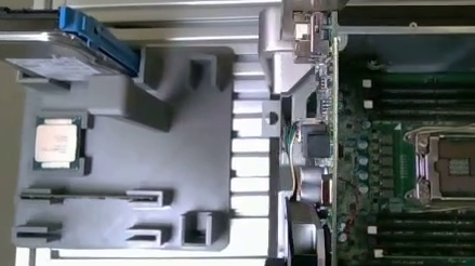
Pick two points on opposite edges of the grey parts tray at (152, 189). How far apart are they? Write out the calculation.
True span ≈ 21.5 cm
Edges: (21, 145), (229, 150)
Span in pixels = √((229 - 21)² + (150 - 145)²) = 208 px
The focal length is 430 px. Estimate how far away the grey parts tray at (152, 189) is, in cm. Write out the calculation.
Distance = focal length × true span / span in pixels = 430 × 21.5 / 208 = 44.4 cm
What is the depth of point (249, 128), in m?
0.438
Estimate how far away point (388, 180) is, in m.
0.398
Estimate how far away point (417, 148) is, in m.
0.403
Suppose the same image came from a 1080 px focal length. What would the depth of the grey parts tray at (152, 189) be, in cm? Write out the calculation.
Distance = focal length × true span / span in pixels = 1080 × 21.5 / 208 = 111.6 cm
